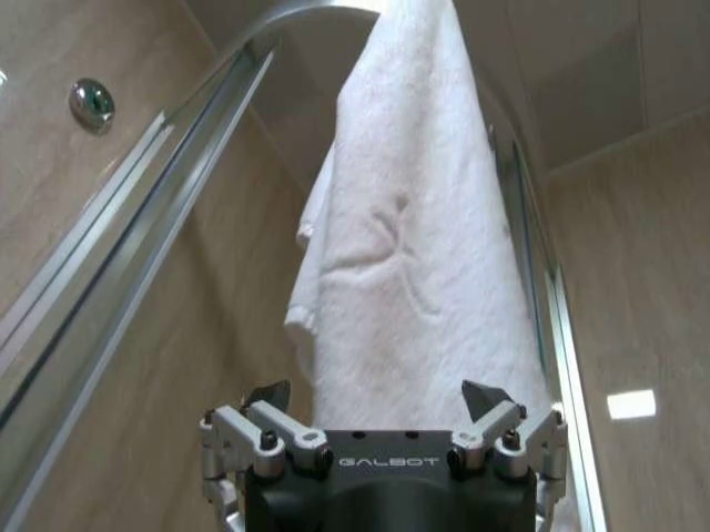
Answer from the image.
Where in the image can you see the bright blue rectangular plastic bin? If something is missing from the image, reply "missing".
missing
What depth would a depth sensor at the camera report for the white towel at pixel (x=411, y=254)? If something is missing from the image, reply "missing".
Approximately 30.4 cm.
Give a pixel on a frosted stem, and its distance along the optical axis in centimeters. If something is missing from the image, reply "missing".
missing
